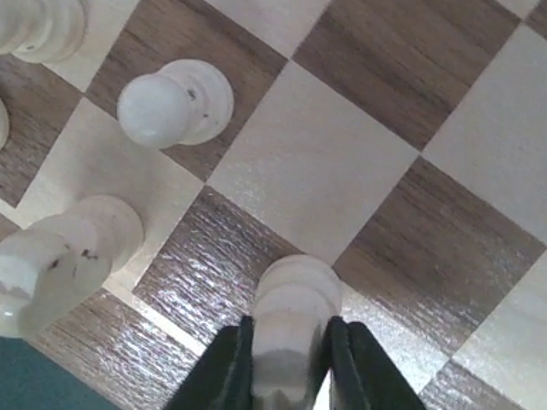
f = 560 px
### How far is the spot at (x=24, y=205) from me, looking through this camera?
~11.9 cm

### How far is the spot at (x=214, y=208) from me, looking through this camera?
~11.4 cm

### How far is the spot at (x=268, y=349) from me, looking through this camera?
~8.5 cm

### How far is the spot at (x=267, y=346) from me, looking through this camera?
~8.5 cm

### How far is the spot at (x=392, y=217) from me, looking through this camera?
~11.0 cm

